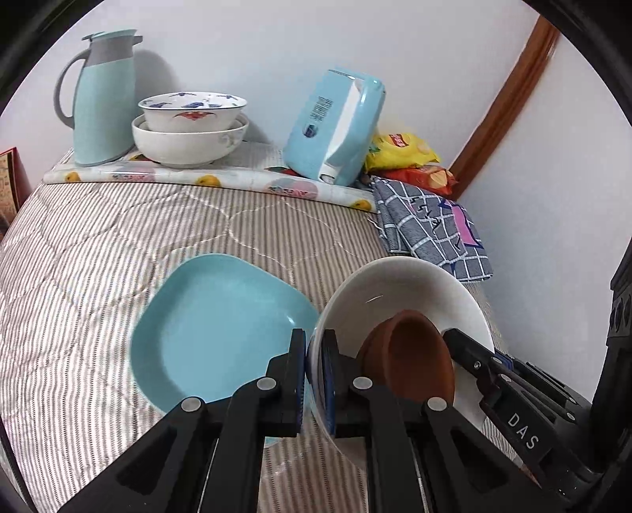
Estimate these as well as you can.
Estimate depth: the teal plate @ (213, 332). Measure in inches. About 7.6 inches
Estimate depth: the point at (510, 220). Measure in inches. About 17.8 inches
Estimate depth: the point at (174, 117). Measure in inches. About 9.0 inches
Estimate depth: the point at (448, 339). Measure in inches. About 5.6 inches
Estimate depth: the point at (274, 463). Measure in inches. About 6.1 inches
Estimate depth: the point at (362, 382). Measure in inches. About 3.0 inches
